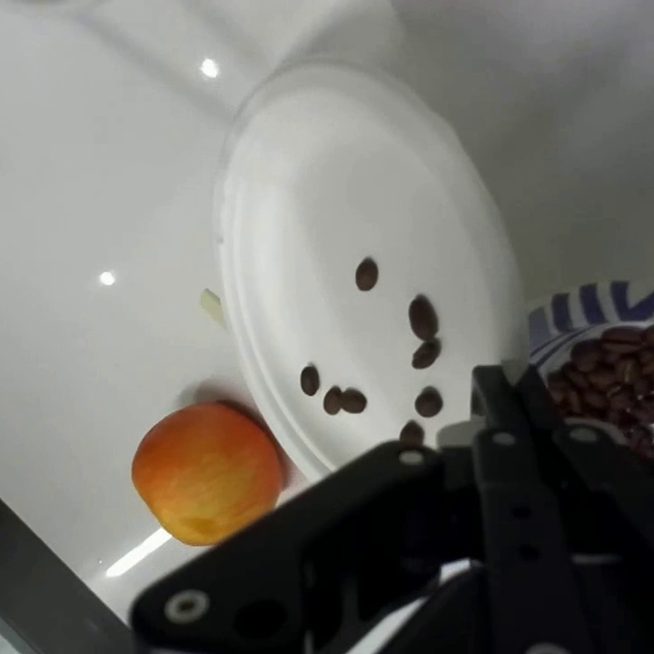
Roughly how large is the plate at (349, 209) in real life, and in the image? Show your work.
Real size ≈ 11.3 cm
Edges: (305, 66), (409, 424)
Size in pixels = √((409 − 305)² + (424 − 66)²) = 373 px
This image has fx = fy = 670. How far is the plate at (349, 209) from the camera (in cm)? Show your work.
Depth = focal length × real size / size in pixels = 670 × 11.3 / 373 = 20.3 cm
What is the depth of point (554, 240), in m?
0.217
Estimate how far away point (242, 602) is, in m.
0.086
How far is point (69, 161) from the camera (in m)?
0.320
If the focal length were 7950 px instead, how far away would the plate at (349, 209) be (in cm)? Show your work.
Depth = focal length × real size / size in pixels = 7950 × 11.3 / 373 = 240.8 cm
